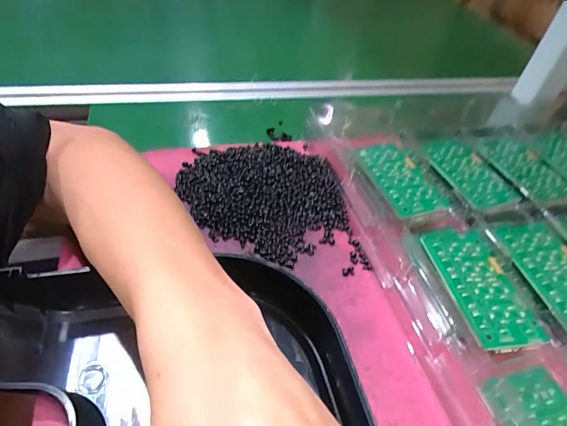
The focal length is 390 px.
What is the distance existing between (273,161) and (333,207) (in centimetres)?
6.9

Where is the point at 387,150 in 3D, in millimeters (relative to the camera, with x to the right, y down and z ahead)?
(98, -59, 373)

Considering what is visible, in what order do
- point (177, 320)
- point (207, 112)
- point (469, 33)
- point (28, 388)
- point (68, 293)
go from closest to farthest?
point (177, 320)
point (28, 388)
point (68, 293)
point (207, 112)
point (469, 33)

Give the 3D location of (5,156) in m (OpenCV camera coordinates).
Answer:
(-0.170, -0.035, 0.240)

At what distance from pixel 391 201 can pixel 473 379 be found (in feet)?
0.457

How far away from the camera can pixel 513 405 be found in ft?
0.778

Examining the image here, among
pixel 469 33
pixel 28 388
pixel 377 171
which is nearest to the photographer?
pixel 28 388

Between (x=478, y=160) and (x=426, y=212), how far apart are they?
0.360 ft

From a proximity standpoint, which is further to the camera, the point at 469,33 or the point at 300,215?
the point at 469,33

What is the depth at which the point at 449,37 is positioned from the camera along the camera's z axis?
4.325 feet

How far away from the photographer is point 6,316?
0.225m

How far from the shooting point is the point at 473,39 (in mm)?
1353

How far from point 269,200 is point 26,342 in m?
0.190

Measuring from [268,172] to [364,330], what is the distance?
0.153 meters

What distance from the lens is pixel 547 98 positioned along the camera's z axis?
519 mm

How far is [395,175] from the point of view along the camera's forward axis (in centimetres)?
34.6

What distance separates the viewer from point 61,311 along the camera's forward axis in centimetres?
24.3

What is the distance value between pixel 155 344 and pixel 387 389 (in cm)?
15.8

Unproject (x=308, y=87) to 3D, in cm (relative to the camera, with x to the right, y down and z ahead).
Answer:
(3.2, -16.2, 50.6)

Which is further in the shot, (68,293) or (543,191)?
(543,191)

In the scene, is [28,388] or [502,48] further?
[502,48]

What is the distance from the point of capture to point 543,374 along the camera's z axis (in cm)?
24.7

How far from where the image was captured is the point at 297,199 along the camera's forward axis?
1.100 feet
